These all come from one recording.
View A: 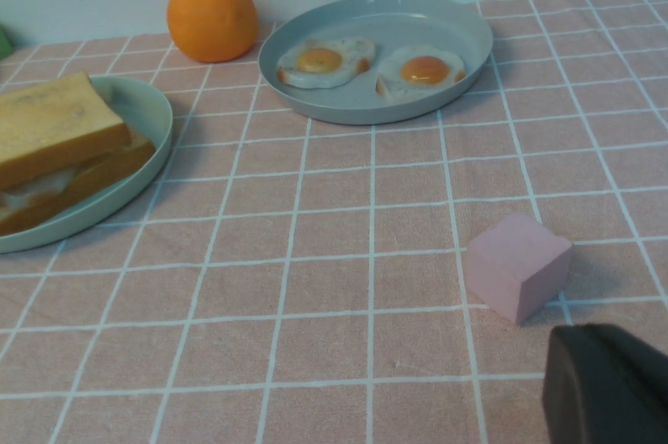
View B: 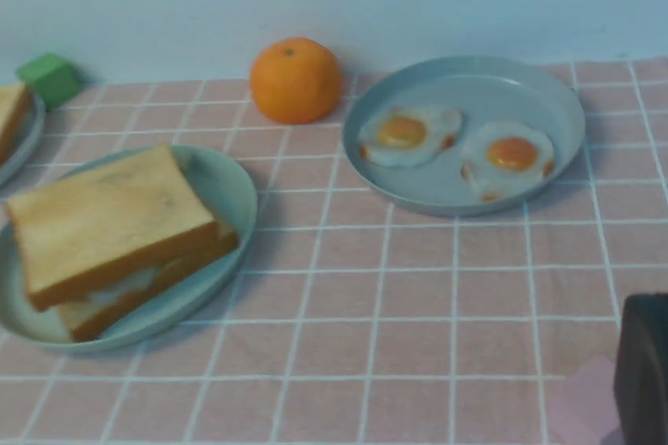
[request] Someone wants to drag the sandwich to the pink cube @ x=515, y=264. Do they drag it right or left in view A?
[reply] right
